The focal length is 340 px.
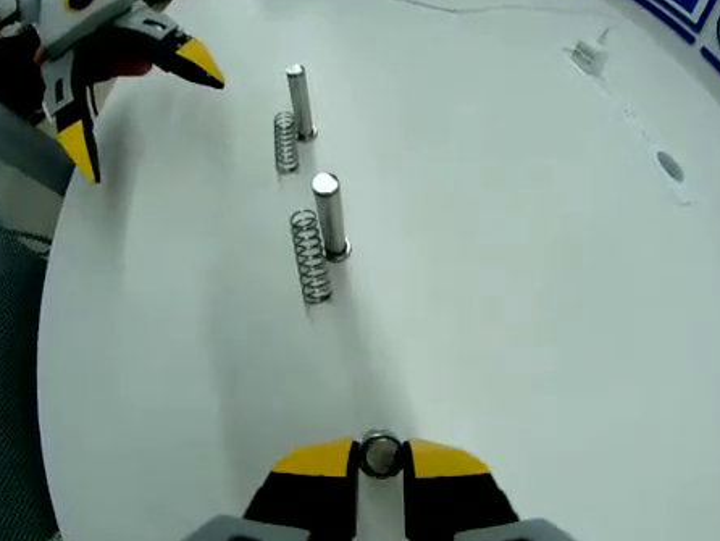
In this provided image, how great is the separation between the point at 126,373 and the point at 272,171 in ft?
0.518

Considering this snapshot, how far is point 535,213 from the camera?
200mm

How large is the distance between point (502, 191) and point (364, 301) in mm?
119

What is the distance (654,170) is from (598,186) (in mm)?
106

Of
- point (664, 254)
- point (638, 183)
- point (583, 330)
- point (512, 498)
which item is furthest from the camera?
point (638, 183)

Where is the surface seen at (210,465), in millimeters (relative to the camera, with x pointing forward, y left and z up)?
(139, 77, -97)

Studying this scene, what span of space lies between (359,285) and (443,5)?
0.435 meters

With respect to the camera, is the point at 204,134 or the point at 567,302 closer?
the point at 567,302

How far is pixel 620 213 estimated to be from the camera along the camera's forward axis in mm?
203

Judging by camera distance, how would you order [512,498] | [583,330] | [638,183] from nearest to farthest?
1. [512,498]
2. [583,330]
3. [638,183]

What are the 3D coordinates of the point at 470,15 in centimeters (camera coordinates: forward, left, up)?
(34.8, -14.2, 34.8)

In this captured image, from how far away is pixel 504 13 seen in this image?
0.364 m

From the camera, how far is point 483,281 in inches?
7.09

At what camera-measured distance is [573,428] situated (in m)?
0.142

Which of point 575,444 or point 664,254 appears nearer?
point 575,444

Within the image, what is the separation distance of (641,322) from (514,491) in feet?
0.453

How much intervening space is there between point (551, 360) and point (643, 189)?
19.6 cm

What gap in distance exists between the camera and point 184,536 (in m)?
0.120

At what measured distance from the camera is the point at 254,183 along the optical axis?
0.213 m

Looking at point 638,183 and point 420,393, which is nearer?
point 420,393

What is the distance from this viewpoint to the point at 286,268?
18.5cm

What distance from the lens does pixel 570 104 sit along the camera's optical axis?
26.2 centimetres

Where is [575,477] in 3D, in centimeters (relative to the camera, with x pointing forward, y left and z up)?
(12.9, -11.3, -11.0)
